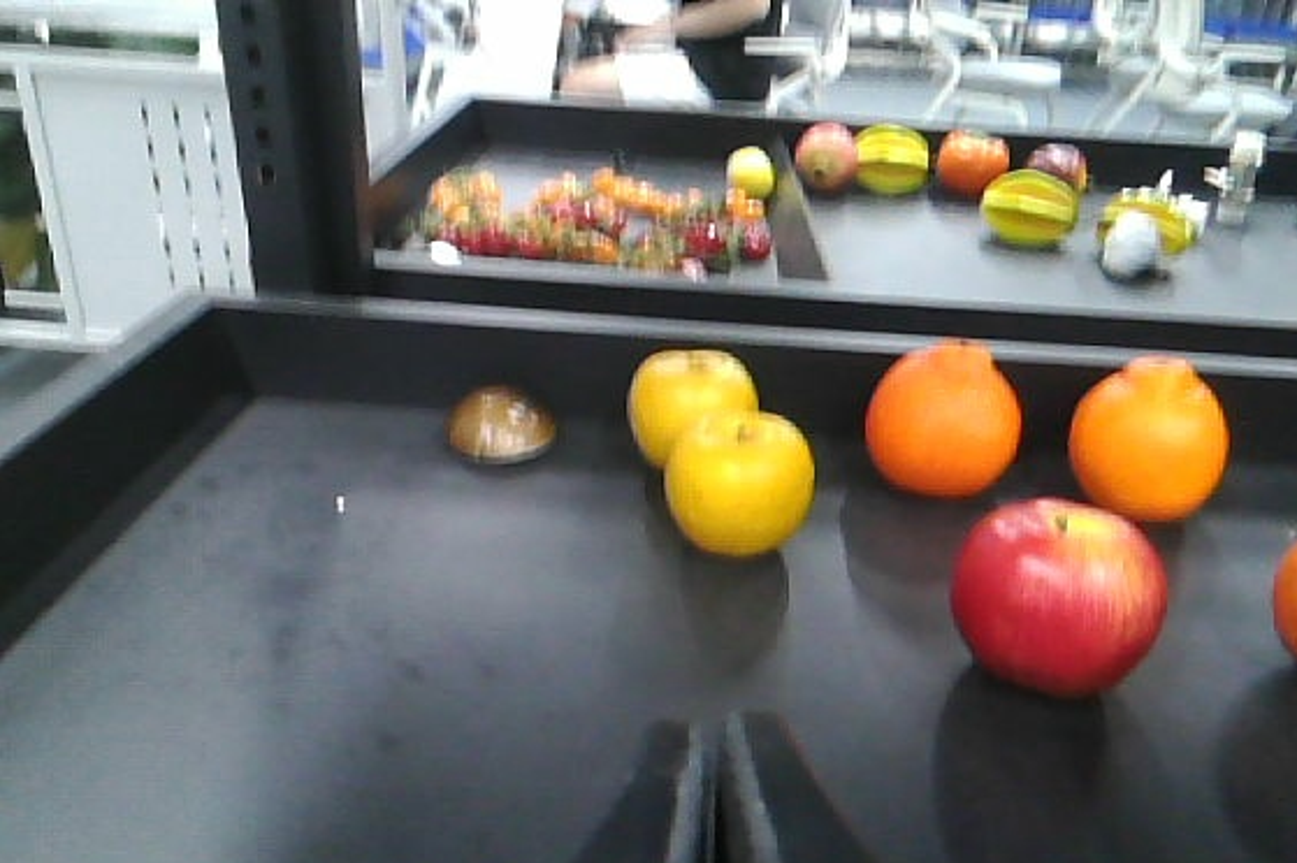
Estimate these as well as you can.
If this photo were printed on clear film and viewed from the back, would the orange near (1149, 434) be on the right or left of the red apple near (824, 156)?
left

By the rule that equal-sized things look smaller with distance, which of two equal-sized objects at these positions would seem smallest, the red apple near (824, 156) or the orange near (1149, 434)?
the red apple

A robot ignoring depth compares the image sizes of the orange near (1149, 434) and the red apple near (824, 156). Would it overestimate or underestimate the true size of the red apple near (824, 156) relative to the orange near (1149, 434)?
underestimate

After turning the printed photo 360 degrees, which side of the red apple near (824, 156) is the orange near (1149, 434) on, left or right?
right

